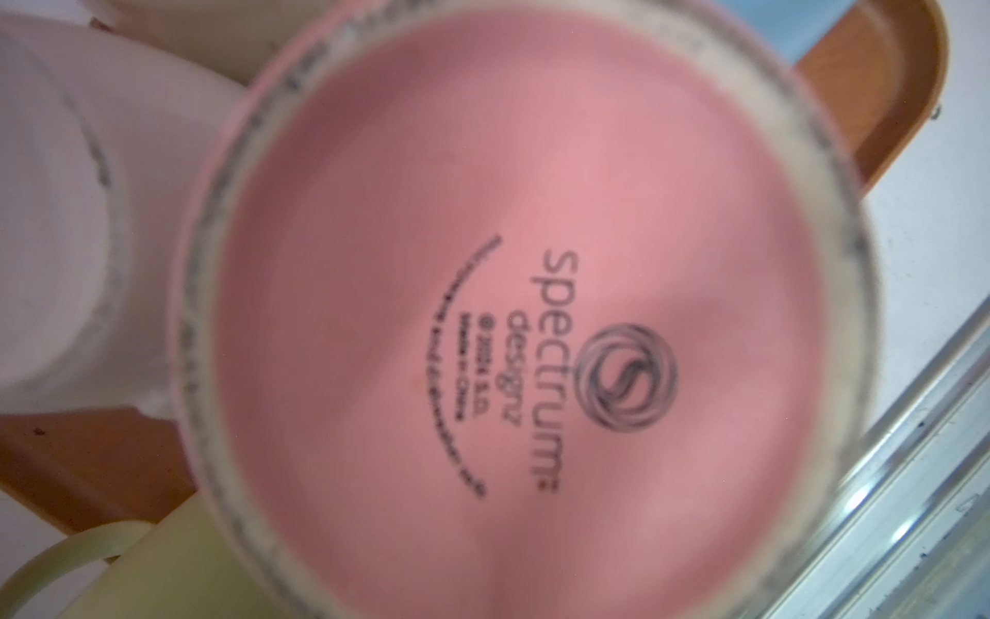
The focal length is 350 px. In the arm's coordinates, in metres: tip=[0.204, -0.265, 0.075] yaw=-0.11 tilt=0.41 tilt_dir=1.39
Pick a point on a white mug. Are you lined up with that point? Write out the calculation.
White mug: at (115, 205)
Going straight down, the gripper lands at: (492, 413)
Offset right in the picture ≈ -0.059 m
Offset up in the picture ≈ 0.068 m
Picture right, in the arm's axes = (cos(yaw), sin(yaw)) = (cos(-0.11), sin(-0.11)) = (0.994, -0.110)
Picture up, in the arm's axes = (-sin(yaw), cos(yaw)) = (0.110, 0.994)
Move = offset right · picture right + offset up · picture up = -0.059 · (0.994, -0.110) + 0.068 · (0.110, 0.994) = (-0.051, 0.074) m
New position = tip + move = (0.204, -0.265) + (-0.051, 0.074) = (0.153, -0.191) m
Distance to move = √((-0.051)² + 0.074²) = 0.090 m
Lined up (within 0.02 m)? 0.090 ≥ 0.02, so no
